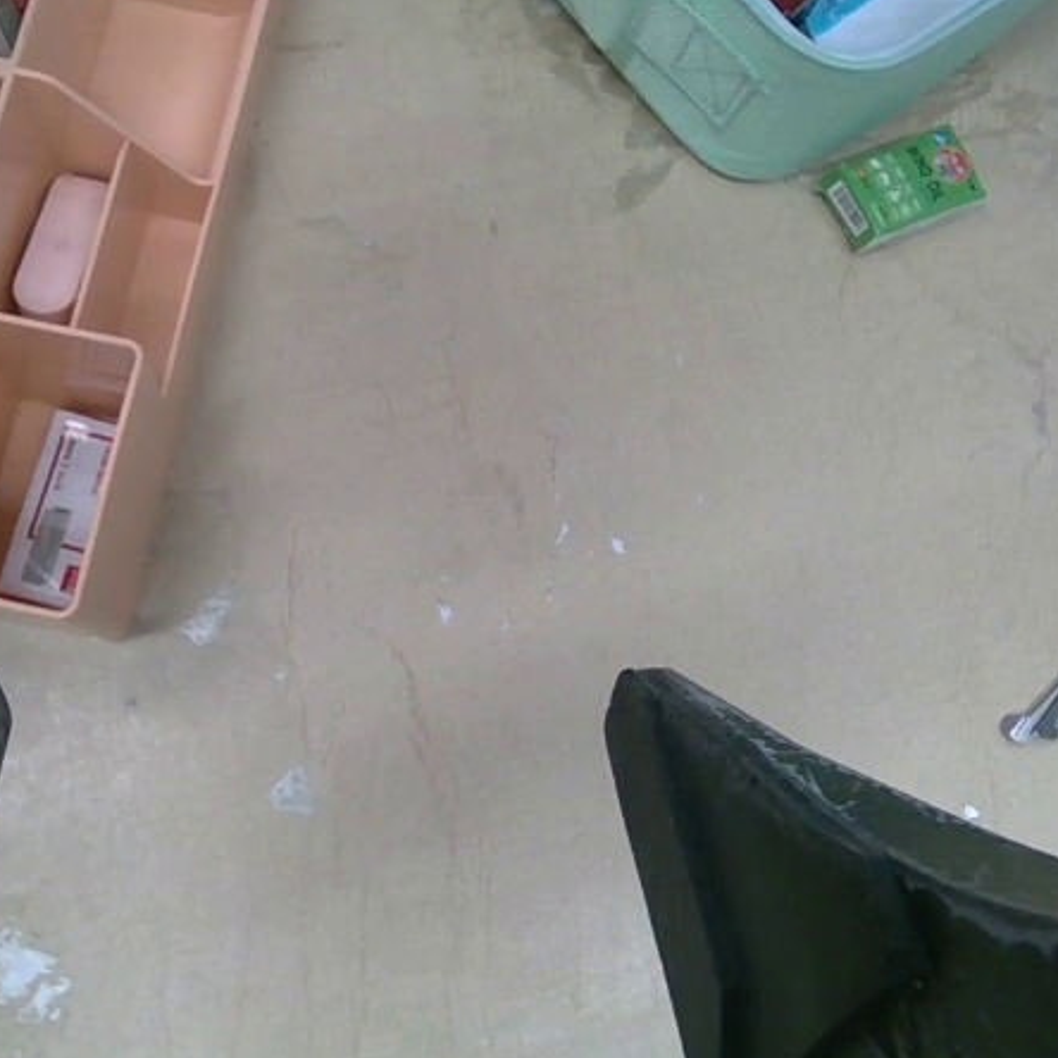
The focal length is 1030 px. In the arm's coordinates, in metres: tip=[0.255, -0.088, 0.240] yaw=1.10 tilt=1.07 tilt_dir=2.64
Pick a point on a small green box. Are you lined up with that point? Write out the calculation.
Small green box: pixel (909, 184)
Where the gripper would land if lowered vertically: (320, 740)
Gap right in the image ≈ 0.231 m
Gap up in the image ≈ 0.218 m
Image right, in the arm's axes = (cos(yaw), sin(yaw)) = (cos(1.10), sin(1.10)) = (0.454, 0.891)
Image up, in the arm's axes = (-sin(yaw), cos(yaw)) = (-0.891, 0.454)
Move = gap right * image right + gap up * image up = 0.231 * (0.454, 0.891) + 0.218 * (-0.891, 0.454) = (-0.089, 0.305) m
Goal = tip + move = (0.255, -0.088) + (-0.089, 0.305) = (0.166, 0.217) m
Distance to move = sqrt((-0.089)^2 + 0.305^2) = 0.318 m
Lined up (within 0.02 m)? 0.318 >= 0.02, so no
